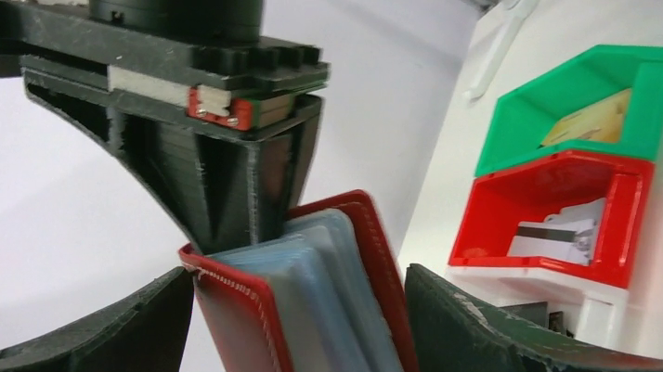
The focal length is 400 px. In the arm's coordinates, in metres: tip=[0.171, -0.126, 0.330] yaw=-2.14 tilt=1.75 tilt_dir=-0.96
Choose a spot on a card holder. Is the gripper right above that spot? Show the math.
Card holder: at (235, 297)
Where the gripper would land: (298, 274)
Gap right in the picture ≈ -0.002 m
Gap up in the picture ≈ -0.025 m
Picture right, in the arm's axes = (cos(yaw), sin(yaw)) = (cos(-2.14), sin(-2.14)) = (-0.539, -0.842)
Picture up, in the arm's axes = (-sin(yaw), cos(yaw)) = (0.842, -0.539)
Move = gap right × picture right + gap up × picture up = -0.002 × (-0.539, -0.842) + (-0.025) × (0.842, -0.539) = (-0.020, 0.015) m
Target = tip + move = (0.171, -0.126) + (-0.020, 0.015) = (0.151, -0.111) m
Length of the move = √((-0.020)² + 0.015²) = 0.025 m
Lined up (within 0.02 m)? 0.025 ≥ 0.02, so no
